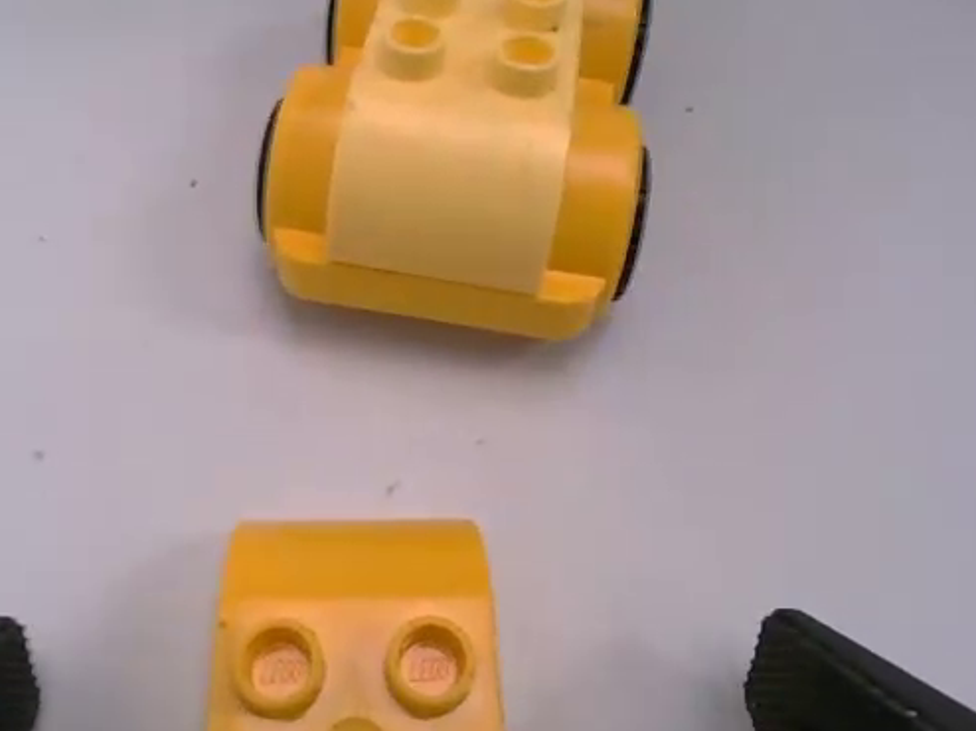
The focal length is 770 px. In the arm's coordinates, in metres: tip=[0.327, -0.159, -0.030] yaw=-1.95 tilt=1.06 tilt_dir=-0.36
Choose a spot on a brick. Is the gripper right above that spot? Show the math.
Brick: pixel (352, 686)
Spot straight below the gripper: (394, 658)
Error right in the picture ≈ -0.004 m
Error up in the picture ≈ -0.005 m
Picture right, in the arm's axes = (cos(yaw), sin(yaw)) = (cos(-1.95), sin(-1.95)) = (-0.370, -0.929)
Picture up, in the arm's axes = (-sin(yaw), cos(yaw)) = (0.929, -0.370)
Move = error right × picture right + error up × picture up = -0.004 × (-0.370, -0.929) + (-0.005) × (0.929, -0.370) = (-0.003, 0.006) m
Goal = tip + move = (0.327, -0.159) + (-0.003, 0.006) = (0.324, -0.153) m
Length of the move = √((-0.003)² + 0.006²) = 0.007 m
Lined up (within 0.02 m)? 0.007 < 0.02, so yes
